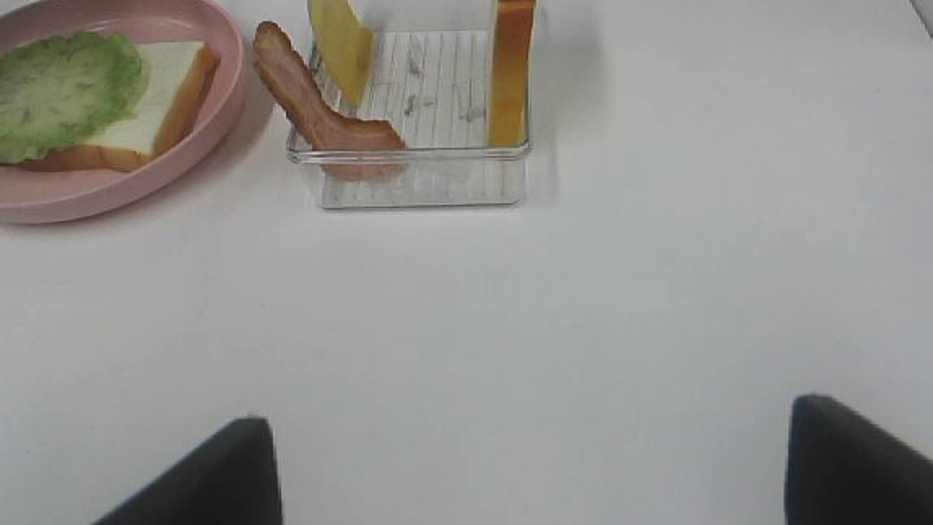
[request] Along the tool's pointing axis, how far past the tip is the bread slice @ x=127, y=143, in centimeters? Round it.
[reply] The bread slice @ x=127, y=143 is 37 centimeters ahead.
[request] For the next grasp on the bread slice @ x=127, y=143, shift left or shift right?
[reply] I'm going with left.
